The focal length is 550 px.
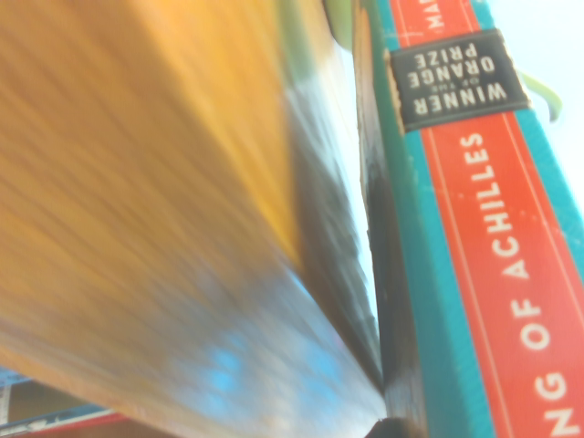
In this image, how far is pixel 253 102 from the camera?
3.16 inches

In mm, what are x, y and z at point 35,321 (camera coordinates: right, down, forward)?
(-47, 18, 101)

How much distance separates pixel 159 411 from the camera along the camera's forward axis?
0.166 m

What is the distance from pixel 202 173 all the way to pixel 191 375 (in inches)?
3.28

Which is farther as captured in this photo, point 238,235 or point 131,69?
point 238,235

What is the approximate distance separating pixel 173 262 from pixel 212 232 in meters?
0.011

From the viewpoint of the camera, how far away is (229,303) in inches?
3.92

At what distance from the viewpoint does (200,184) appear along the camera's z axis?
0.068 meters

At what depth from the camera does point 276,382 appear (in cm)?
14.7

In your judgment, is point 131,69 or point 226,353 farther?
point 226,353

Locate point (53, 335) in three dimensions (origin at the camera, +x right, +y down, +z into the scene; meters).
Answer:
(-0.046, 0.022, 0.108)

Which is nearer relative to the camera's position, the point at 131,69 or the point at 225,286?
the point at 131,69

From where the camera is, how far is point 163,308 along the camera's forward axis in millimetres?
100

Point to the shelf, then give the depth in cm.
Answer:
[137,201], 7.0 cm

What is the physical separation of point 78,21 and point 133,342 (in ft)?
0.265

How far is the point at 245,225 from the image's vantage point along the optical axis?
77 mm

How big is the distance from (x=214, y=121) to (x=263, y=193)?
0.017 m

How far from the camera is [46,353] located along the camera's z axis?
0.117 m
